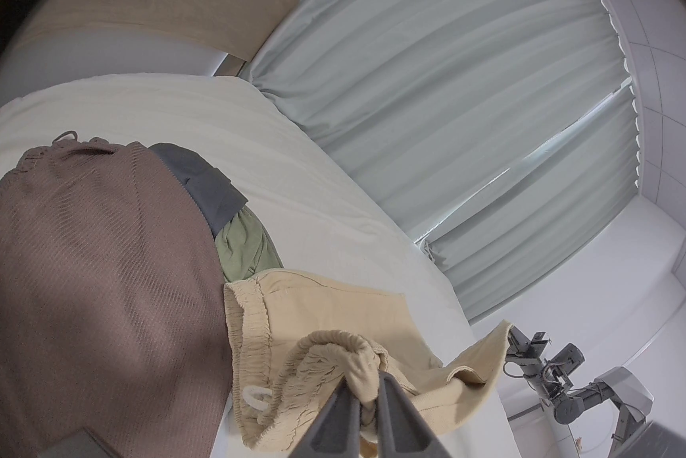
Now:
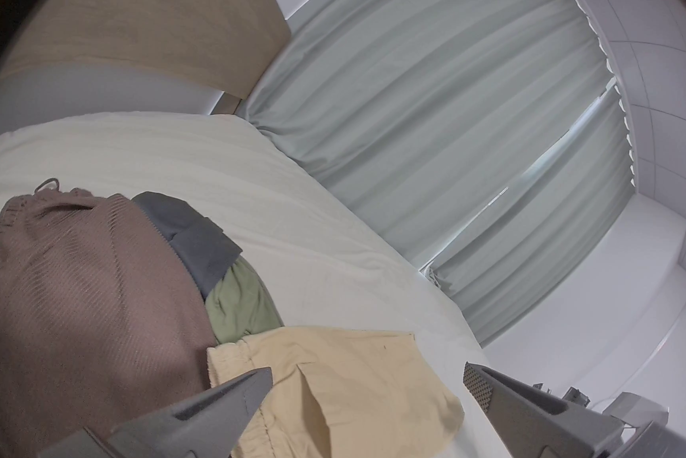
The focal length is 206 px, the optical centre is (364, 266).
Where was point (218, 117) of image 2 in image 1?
[222, 79]
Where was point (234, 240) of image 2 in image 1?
[240, 191]
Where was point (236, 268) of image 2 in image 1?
[242, 215]
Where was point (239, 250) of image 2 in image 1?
[245, 199]
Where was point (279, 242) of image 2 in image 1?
[281, 198]
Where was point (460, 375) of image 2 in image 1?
[445, 342]
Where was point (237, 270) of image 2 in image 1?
[244, 216]
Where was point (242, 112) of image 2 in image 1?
[246, 74]
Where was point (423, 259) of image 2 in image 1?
[419, 232]
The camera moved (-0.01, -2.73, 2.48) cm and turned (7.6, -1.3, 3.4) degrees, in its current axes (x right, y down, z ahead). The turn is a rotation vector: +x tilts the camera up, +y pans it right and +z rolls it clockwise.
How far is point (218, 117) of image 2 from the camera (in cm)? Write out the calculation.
Match in image 1: (222, 79)
Lens distortion: too large to triangulate
Depth ≈ 56.0 cm
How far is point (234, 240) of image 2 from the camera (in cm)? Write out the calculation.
Match in image 1: (240, 191)
Lens distortion: too large to triangulate
Depth ≈ 28.4 cm
